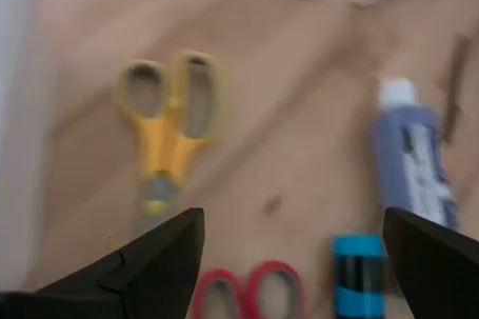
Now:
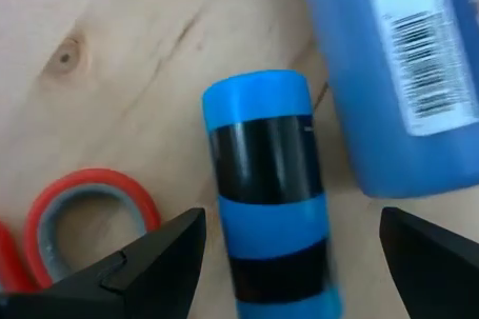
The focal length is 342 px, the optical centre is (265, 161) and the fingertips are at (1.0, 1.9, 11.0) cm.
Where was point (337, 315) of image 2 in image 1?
out of view
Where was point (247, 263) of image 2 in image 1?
[345, 317]
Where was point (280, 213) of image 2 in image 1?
[362, 297]
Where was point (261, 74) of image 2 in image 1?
[361, 236]
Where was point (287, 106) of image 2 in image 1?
[371, 252]
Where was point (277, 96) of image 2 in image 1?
[367, 247]
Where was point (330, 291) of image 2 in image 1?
out of view
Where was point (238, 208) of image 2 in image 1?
[344, 291]
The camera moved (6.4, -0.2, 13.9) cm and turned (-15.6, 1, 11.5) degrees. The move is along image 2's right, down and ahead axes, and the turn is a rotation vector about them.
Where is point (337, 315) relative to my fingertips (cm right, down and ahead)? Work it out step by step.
Match in image 1: out of view, so can't triangulate
Estimated depth ~ 9.7 cm
Right of the camera = (x - centre x) * depth / focal length = (337 - 265) * 9.7 / 342 = 2.0 cm
Down from the camera = (y - centre y) * depth / focal length = (315 - 161) * 9.7 / 342 = 4.4 cm
Offset = (right, down, depth) - fingertips = (2.0, 4.4, 9.7) - (1.0, 1.9, 11.0) = (1.0, 2.5, -1.3) cm
Would closing now pinch that exact spot? no
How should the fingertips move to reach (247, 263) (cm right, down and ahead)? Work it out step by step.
Match in image 1: (345, 317)
Lens distortion: small
Without the rotation = (345, 317) rotated by (15.6, -1, -11.5) degrees = (351, 198)
Parallax in x = 351 - 247 = 104 px
Pixels from centre = 351 - 265 = 86 px
Depth = (focal length * move right - pixels from centre * move ahead) / parallax = (342 * 6.4 - 86 * 13.9) / 104 = (2188.8 - 1195.4) / 104 = 993.4 / 104 = 9.6 cm
Right of the camera = (x - centre x) * depth / focal length = (247 - 265) * 9.6 / 342 = -0.5 cm
Down from the camera = (y - centre y) * depth / focal length = (263 - 161) * 9.6 / 342 = 2.9 cm
Offset = (right, down, depth) - fingertips = (-0.5, 2.9, 9.6) - (1.0, 1.9, 11.0) = (-1.5, 1.0, -1.4) cm
Would closing now pinch that exact spot? yes
